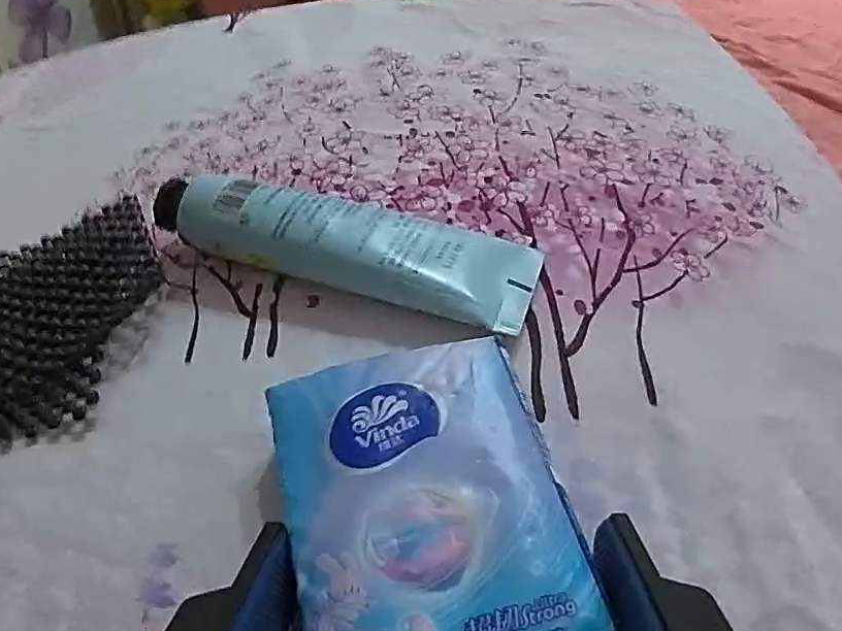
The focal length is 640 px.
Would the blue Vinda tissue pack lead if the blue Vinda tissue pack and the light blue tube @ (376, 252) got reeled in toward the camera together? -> Yes.
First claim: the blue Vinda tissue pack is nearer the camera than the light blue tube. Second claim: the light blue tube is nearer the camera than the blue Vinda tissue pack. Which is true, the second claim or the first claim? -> The first claim.
